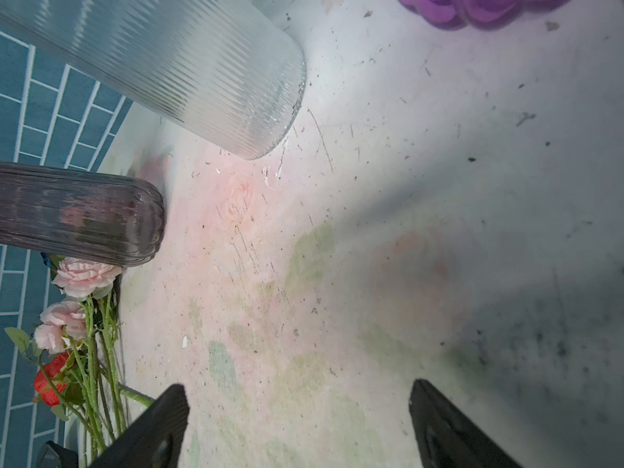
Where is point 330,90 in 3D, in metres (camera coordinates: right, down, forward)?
(0.011, -0.085, 0.171)

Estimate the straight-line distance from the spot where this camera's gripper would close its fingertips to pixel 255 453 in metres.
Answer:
0.120

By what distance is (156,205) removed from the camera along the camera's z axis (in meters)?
0.304

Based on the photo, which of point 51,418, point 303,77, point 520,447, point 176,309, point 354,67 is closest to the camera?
point 520,447

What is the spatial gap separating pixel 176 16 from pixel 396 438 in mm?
219

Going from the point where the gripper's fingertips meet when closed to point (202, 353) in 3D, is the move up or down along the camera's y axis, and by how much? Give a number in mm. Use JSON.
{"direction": "down", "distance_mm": 46}

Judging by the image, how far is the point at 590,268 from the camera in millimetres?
93

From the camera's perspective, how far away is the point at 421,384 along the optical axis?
0.300 feet

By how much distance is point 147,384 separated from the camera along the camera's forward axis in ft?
0.936

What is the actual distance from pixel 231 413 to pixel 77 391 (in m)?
0.393

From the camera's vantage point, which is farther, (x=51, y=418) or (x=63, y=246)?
(x=51, y=418)

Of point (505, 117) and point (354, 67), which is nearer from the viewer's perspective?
point (505, 117)

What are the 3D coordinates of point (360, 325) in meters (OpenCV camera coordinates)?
(0.025, 0.044, 0.138)

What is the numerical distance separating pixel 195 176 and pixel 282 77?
14.5 cm

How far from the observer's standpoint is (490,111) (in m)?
0.117

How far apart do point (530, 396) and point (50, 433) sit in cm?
87.4

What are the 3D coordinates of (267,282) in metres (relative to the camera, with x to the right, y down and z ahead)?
(-0.033, 0.032, 0.185)

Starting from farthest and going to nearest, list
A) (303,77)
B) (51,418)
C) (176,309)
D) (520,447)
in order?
(51,418) → (176,309) → (303,77) → (520,447)

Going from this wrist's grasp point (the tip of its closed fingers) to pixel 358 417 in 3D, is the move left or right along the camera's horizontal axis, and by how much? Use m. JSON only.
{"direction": "right", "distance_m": 0.030}

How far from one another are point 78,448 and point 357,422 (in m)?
0.607

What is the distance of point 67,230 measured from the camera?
10.21 inches

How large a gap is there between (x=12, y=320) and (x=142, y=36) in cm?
78.1

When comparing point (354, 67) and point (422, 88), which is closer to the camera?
point (422, 88)

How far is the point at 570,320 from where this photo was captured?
0.309 ft

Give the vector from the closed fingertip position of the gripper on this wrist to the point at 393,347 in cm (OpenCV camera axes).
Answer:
(4.5, -0.3, 3.3)

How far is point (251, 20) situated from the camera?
16.0cm

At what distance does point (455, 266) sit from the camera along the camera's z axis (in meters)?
0.116
